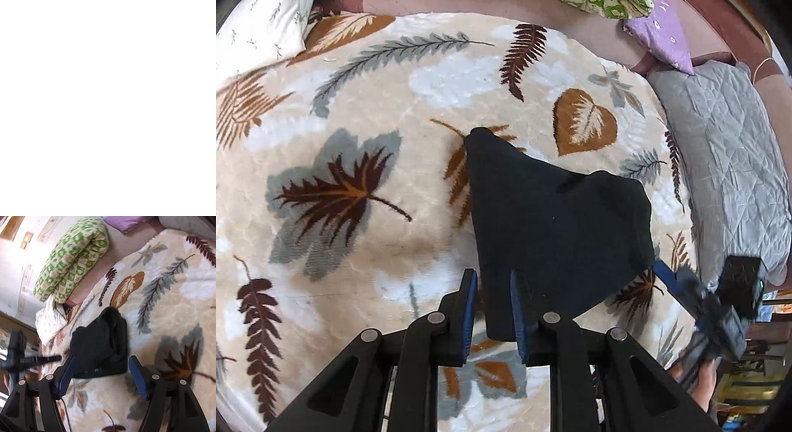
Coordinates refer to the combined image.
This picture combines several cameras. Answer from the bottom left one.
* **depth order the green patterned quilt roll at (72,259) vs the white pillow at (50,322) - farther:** The white pillow
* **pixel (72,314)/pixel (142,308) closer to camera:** Pixel (142,308)
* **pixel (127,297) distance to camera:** 11 in
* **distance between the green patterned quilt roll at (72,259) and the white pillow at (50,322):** 17 in
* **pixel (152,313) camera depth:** 7 in
